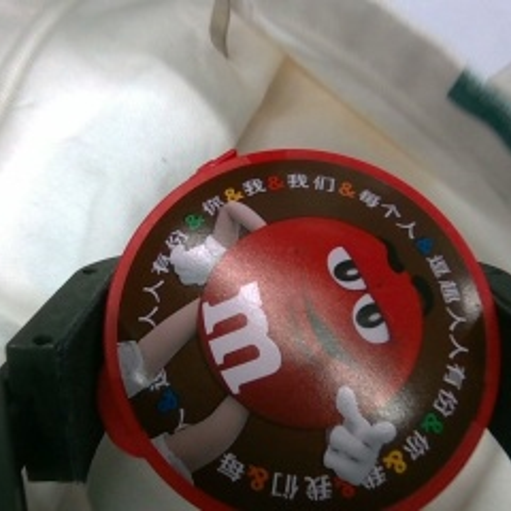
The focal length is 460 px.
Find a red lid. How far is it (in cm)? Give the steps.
Position in the image: (299, 384)
Edges: (107, 330), (495, 330)
Span in pixels = 495 - 107 = 388 px
Real span ≈ 5.4 cm
Distance from the camera = focal length · real span / span in pixels = 460 · 5.4 / 388 = 6.4 cm
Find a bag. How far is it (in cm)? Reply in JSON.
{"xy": [7, 120], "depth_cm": 16.0}
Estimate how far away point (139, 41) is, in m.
0.165
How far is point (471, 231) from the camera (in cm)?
16.9
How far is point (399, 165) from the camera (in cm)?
17.7
